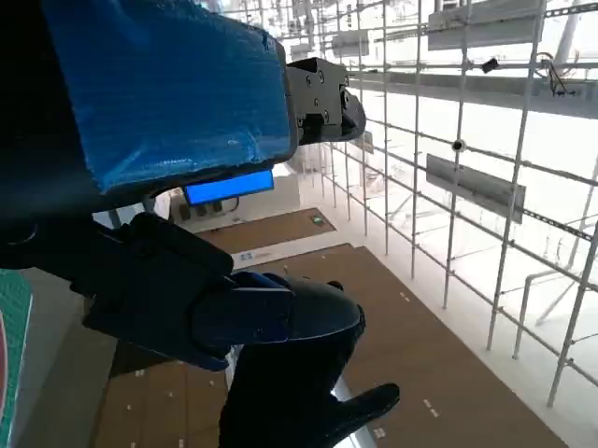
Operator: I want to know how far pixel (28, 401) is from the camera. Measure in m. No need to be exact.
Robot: about 1.68 m
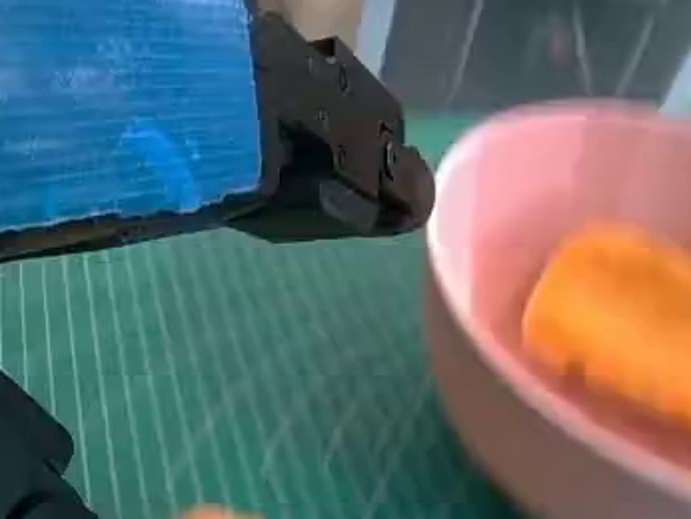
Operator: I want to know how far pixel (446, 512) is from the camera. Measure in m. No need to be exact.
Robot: about 0.28 m
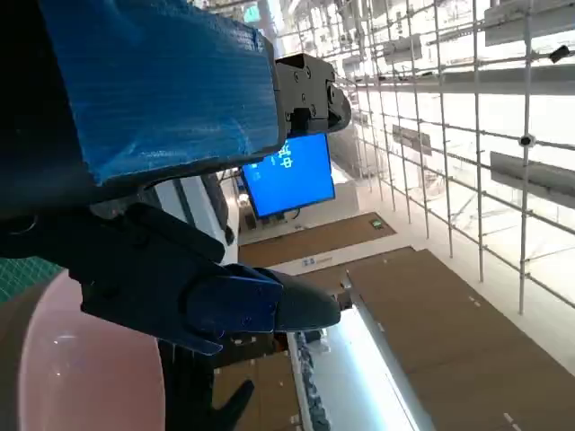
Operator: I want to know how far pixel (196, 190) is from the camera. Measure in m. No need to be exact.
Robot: about 1.16 m
